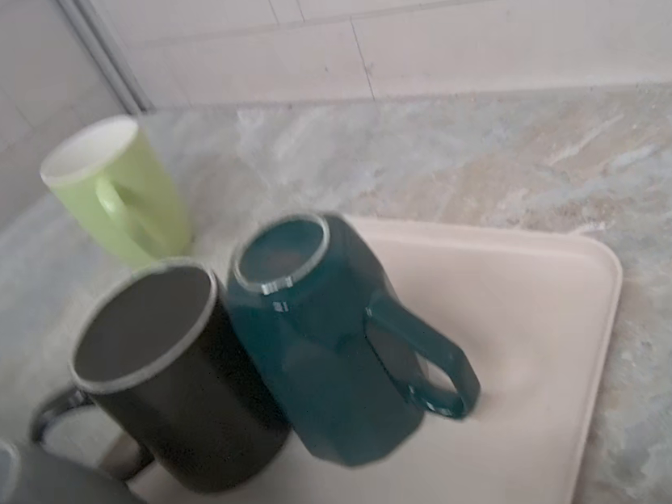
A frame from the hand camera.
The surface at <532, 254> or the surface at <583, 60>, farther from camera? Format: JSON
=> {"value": "surface at <583, 60>"}
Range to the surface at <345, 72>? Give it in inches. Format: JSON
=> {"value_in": 24.8}
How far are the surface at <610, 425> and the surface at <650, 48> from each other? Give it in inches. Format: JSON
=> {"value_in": 12.9}
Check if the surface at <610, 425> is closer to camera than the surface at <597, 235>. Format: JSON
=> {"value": true}
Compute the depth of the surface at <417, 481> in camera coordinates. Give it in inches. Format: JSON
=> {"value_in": 10.8}
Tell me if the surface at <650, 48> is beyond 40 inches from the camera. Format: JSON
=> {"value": false}
